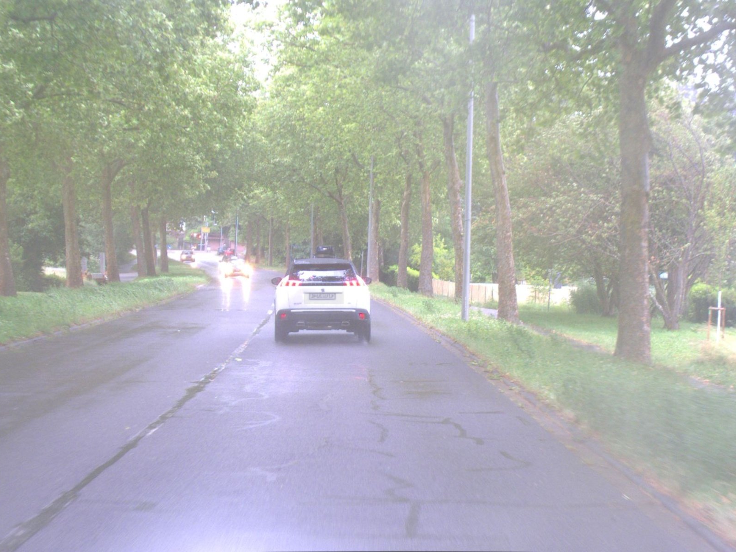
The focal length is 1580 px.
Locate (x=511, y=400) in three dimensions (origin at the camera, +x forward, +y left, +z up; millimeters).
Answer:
(18060, -1646, -1419)

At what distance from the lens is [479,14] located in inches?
1115

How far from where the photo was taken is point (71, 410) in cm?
1616

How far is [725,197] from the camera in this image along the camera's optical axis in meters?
65.9

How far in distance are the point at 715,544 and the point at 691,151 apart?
54992 millimetres

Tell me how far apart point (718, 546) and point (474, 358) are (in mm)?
17465

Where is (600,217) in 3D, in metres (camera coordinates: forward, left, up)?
(61.84, -9.12, 2.27)

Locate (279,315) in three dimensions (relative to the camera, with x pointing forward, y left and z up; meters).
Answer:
(27.67, 1.55, -0.69)

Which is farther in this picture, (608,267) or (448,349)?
(608,267)

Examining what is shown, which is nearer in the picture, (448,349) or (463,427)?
(463,427)

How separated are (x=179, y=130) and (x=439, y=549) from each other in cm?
4408

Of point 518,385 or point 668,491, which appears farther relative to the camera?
point 518,385

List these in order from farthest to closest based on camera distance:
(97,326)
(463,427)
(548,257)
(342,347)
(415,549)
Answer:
(548,257) → (97,326) → (342,347) → (463,427) → (415,549)

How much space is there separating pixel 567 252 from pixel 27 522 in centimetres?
6485

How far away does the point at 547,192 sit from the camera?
234ft

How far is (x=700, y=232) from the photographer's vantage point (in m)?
65.6

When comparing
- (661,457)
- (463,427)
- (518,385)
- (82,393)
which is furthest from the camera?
(518,385)

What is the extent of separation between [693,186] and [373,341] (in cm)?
4349

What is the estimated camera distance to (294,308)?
27821mm

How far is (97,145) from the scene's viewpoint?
173 feet

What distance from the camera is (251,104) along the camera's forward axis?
59.8 m

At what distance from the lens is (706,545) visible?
873cm

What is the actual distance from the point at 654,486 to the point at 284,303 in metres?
17.6
